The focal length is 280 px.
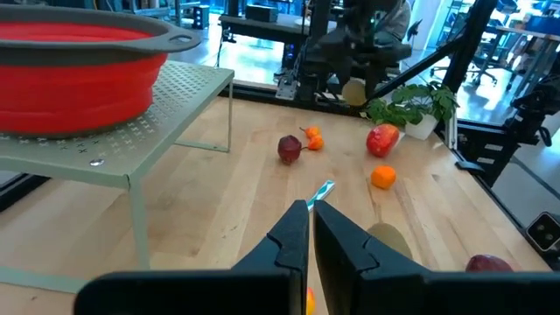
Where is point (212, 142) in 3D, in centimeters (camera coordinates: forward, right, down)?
(56.5, -13.9, -3.6)

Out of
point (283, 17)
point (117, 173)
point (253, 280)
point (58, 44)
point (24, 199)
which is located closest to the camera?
point (253, 280)

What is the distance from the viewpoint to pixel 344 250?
0.220 ft

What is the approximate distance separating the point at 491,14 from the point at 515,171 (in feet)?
8.32

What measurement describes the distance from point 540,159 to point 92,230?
374.6 cm

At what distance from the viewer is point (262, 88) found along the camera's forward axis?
840 mm

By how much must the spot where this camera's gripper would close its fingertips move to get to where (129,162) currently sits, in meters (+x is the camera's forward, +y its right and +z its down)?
(0.106, -0.127, -0.018)

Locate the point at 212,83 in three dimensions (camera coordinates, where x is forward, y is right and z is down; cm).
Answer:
(40.1, -9.9, -10.9)

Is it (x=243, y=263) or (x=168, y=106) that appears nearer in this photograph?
(x=243, y=263)

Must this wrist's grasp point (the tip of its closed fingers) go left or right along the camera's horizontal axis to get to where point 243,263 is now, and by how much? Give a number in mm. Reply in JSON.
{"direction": "left", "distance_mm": 18}

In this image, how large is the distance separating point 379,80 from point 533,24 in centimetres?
463.5

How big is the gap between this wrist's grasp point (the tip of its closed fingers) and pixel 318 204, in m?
0.009

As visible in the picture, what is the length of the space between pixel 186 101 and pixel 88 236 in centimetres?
20.0

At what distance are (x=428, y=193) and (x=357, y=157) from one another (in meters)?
0.15

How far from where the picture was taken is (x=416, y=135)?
69.9 centimetres

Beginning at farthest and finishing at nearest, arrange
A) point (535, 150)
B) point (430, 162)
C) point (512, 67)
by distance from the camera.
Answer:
point (512, 67) → point (535, 150) → point (430, 162)

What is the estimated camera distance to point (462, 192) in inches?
20.43

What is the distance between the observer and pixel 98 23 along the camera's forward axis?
315 millimetres

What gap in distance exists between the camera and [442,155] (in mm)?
646

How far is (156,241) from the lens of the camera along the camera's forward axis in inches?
13.52

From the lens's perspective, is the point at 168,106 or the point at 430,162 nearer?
the point at 168,106

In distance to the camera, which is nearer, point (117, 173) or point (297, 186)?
point (117, 173)

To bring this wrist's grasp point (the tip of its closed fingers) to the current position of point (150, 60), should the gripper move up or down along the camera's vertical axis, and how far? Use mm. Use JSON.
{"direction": "up", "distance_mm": 99}

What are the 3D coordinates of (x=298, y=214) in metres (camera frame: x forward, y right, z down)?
(0.090, 0.005, 0.017)

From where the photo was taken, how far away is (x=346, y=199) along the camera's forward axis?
46.1 cm

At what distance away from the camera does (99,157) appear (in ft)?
0.70
